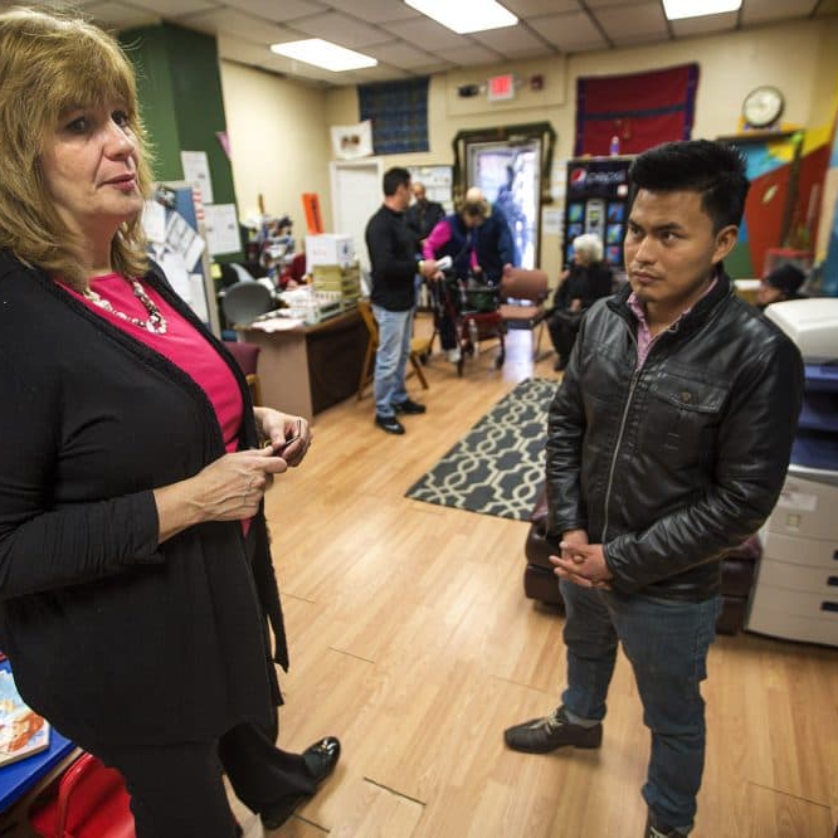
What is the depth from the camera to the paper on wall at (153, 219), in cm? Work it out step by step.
Edge pixels: (154, 199), (154, 244)
Physical size across the view: about 30.2 cm
Size in the image = 244 - 199 = 45 px
Focal length: about 580 px
Distance = focal length * physical size / size in the image = 580 * 30.2 / 45 = 389.2 cm
